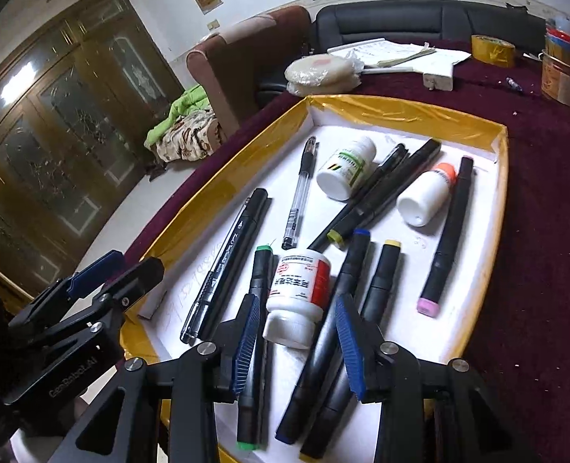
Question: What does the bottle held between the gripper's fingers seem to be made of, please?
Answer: It seems to be made of plastic.

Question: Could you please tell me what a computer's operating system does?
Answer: It manages the computer's hardware and lets other programs run on it.

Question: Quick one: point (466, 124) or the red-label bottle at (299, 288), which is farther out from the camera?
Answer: Point (466, 124)

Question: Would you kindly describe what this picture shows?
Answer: A black robotic gripper reaches into a white-bottomed box with yellowish edges that holds several markers, pens and small white bottles, with chairs and other items in the background.

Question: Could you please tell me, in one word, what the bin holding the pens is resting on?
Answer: Table

